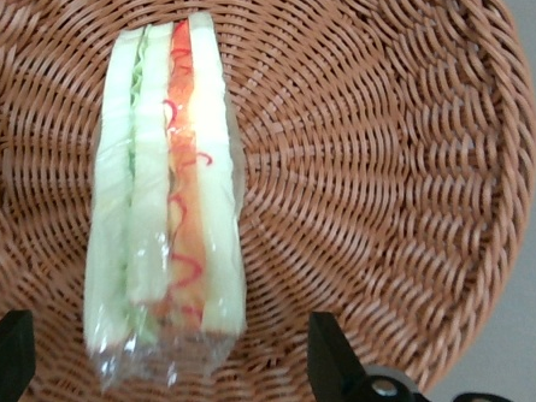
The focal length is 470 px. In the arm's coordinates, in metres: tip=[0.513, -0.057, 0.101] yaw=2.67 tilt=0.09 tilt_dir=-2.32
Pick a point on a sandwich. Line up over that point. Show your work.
Sandwich: pixel (166, 200)
Spot straight below the gripper: (174, 319)
Error right in the picture ≈ -0.002 m
Error up in the picture ≈ 0.043 m
Picture right, in the arm's axes = (cos(yaw), sin(yaw)) = (cos(2.67), sin(2.67)) = (-0.891, 0.454)
Picture up, in the arm's axes = (-sin(yaw), cos(yaw)) = (-0.454, -0.891)
Move = error right · picture right + error up · picture up = -0.002 · (-0.891, 0.454) + 0.043 · (-0.454, -0.891) = (-0.018, -0.039) m
Target = tip + move = (0.513, -0.057) + (-0.018, -0.039) = (0.495, -0.096) m
Distance to move = √((-0.018)² + (-0.039)²) = 0.043 m
Already lined up (within 0.02 m)? 0.043 ≥ 0.02, so no
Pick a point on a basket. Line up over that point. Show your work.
Basket: pixel (399, 114)
Spot straight below the gripper: (174, 319)
Error right in the picture ≈ 0.116 m
Error up in the picture ≈ 0.074 m
Picture right, in the arm's axes = (cos(yaw), sin(yaw)) = (cos(2.67), sin(2.67)) = (-0.891, 0.454)
Picture up, in the arm's axes = (-sin(yaw), cos(yaw)) = (-0.454, -0.891)
Move = error right · picture right + error up · picture up = 0.116 · (-0.891, 0.454) + 0.074 · (-0.454, -0.891) = (-0.137, -0.013) m
Target = tip + move = (0.513, -0.057) + (-0.137, -0.013) = (0.376, -0.070) m
Distance to move = √((-0.137)² + (-0.013)²) = 0.138 m
Already lined up (within 0.02 m)? 0.138 ≥ 0.02, so no
